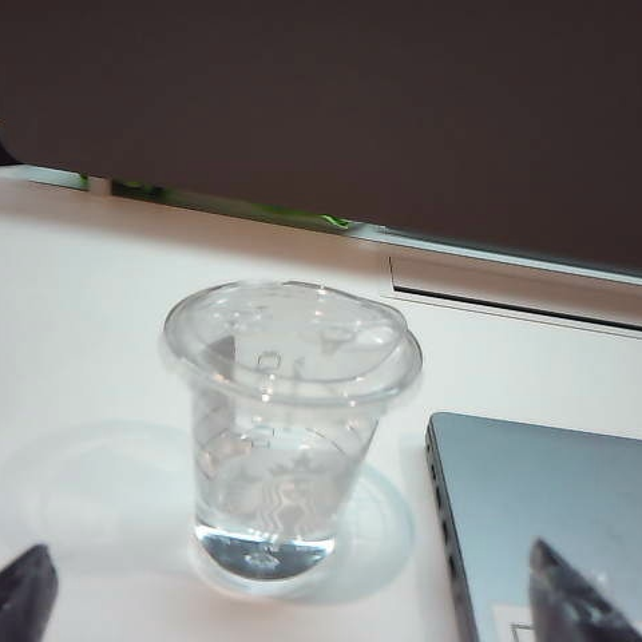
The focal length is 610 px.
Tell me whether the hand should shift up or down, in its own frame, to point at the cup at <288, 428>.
Down
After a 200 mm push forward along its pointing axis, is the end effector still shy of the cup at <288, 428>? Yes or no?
No
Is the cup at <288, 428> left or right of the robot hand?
Left
